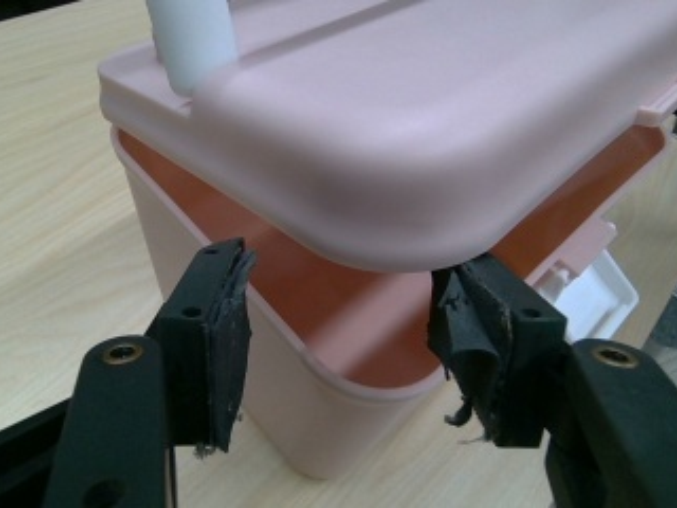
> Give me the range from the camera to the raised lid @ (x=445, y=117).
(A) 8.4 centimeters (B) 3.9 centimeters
(A)
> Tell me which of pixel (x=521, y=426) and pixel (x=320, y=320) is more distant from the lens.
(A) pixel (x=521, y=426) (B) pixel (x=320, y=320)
(B)
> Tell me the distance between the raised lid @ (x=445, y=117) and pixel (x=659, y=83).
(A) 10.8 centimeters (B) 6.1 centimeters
(A)
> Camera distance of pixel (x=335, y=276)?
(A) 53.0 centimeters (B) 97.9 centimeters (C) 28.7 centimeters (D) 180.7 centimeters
(C)
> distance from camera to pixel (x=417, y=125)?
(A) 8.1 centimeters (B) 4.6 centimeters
(A)
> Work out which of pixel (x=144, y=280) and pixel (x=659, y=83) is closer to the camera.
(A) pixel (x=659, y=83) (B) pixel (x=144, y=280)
(A)
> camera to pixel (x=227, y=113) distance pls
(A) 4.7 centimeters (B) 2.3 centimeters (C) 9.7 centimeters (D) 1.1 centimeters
(C)
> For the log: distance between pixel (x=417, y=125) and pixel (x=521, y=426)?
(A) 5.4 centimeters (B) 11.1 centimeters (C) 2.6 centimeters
(A)
